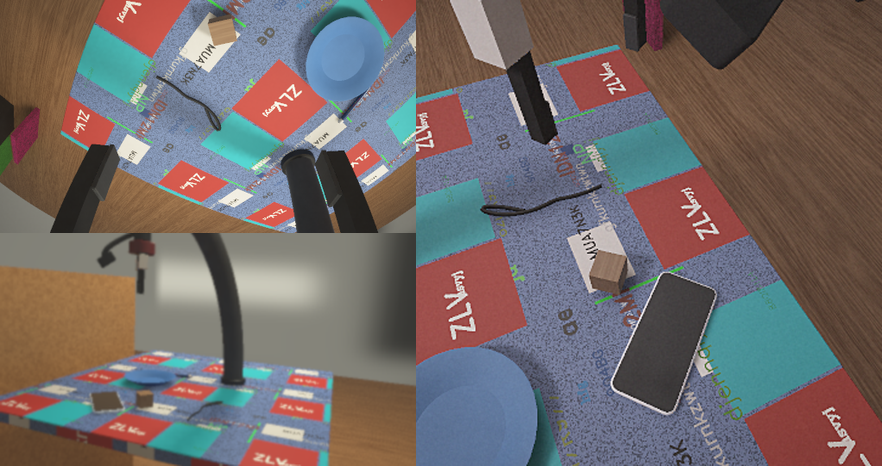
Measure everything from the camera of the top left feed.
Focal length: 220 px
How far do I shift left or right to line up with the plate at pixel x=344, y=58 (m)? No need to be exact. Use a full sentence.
I need to move sideways to line up with the plate at pixel x=344, y=58, and the move is 0.24 m right.
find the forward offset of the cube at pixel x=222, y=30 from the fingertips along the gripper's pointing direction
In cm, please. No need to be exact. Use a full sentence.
Along where the gripper points, the separation between its tips and the cube at pixel x=222, y=30 is 26 cm.
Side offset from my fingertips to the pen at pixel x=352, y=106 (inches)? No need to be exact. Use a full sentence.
The side offset from the fingertips to the pen at pixel x=352, y=106 works out to 11 in right.
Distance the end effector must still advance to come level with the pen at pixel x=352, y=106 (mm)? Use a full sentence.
Moving straight along its axis, the tool tip reaches the level of the pen at pixel x=352, y=106 after 285 mm.
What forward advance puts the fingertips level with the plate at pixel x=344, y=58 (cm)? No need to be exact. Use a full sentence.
Moving straight along its axis, the tool tip reaches the level of the plate at pixel x=344, y=58 after 29 cm.
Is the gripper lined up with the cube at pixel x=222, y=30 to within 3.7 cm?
yes
